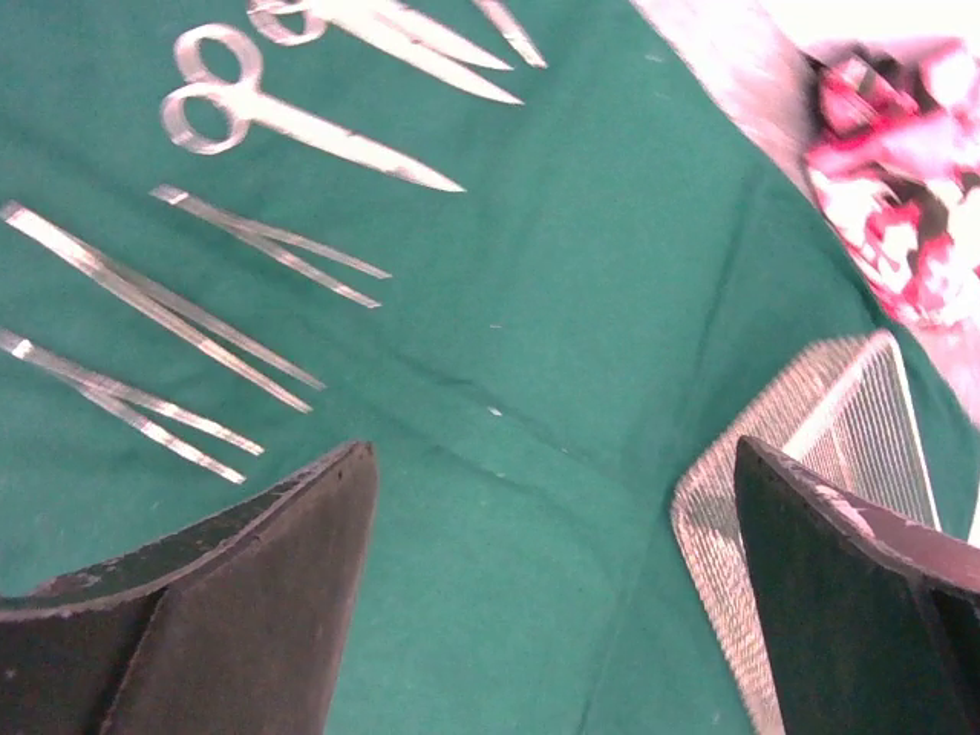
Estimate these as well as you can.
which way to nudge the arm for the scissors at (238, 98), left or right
left
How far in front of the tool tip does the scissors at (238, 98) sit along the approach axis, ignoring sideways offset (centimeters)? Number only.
19
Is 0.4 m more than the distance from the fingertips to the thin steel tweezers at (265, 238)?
yes
